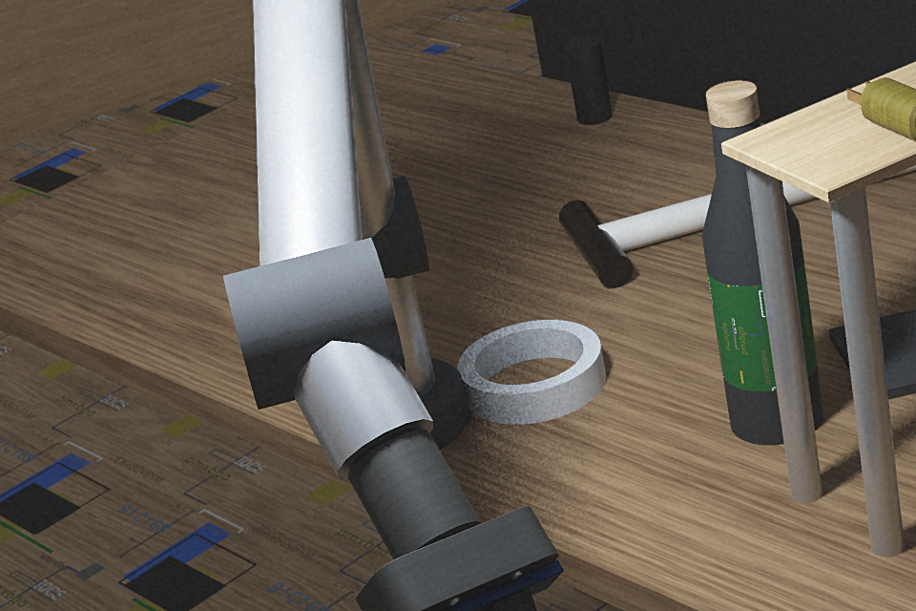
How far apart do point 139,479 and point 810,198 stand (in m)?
1.671

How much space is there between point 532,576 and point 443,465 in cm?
6.3

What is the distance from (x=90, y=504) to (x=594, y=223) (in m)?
1.613

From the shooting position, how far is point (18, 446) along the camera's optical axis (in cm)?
322.6

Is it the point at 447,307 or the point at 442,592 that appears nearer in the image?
the point at 442,592

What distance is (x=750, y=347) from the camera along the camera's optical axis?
4.229 feet

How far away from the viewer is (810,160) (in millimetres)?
1114

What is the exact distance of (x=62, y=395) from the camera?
334.7 centimetres

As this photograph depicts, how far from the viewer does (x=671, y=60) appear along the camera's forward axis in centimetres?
215.8

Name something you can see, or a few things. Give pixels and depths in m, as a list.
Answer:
- bottle (744,280): 1.267 m

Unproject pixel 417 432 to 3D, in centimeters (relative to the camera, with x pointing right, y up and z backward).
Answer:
(-1.8, -5.7, -93.3)

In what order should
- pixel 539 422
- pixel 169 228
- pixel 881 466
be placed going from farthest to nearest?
pixel 169 228 → pixel 539 422 → pixel 881 466

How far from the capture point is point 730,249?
4.137ft

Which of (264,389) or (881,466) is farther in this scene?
(881,466)

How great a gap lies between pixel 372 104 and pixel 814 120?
27.3cm

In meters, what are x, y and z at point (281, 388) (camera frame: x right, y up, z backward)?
(-0.080, -0.037, -0.946)

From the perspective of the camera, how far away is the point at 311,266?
0.948 meters

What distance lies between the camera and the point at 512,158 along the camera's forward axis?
179.5 cm
